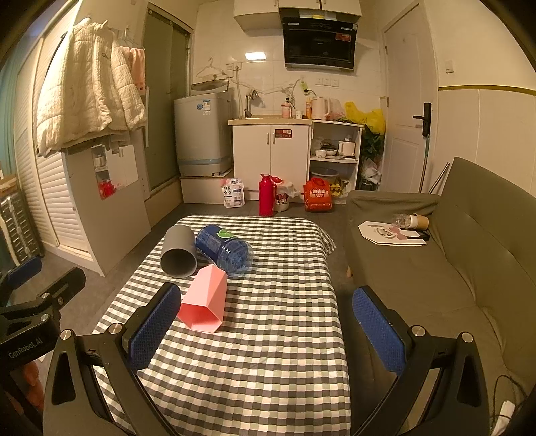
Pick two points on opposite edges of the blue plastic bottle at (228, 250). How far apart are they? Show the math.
Physical span ≈ 12.4 cm
Edges: (202, 228), (249, 269)
Span in pixels = sqrt((249 - 202)^2 + (269 - 228)^2) = 62 px
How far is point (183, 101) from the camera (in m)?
1.54
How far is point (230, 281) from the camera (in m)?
0.37
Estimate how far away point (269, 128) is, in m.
1.72
